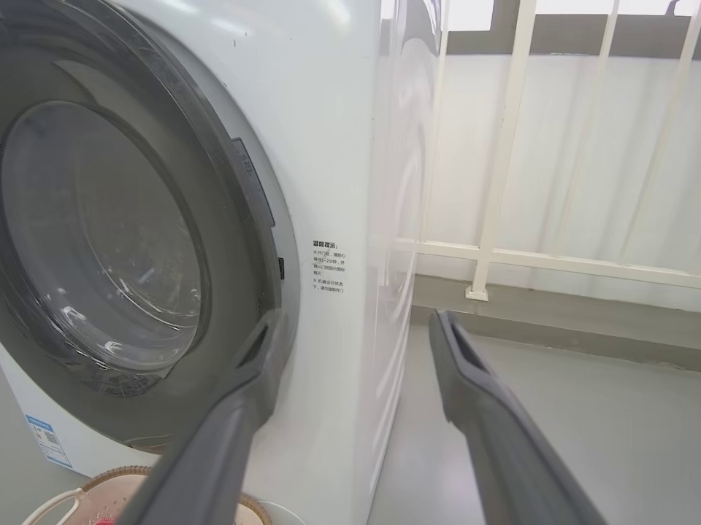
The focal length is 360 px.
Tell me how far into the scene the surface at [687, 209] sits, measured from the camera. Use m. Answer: 0.951 metres
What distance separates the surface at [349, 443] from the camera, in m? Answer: 0.365 metres
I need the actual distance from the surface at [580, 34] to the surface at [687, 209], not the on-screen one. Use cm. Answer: 55.0 centimetres
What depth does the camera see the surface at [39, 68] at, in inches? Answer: 11.0 inches
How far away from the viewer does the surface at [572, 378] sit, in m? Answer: 0.912 metres
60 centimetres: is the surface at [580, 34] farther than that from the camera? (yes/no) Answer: yes
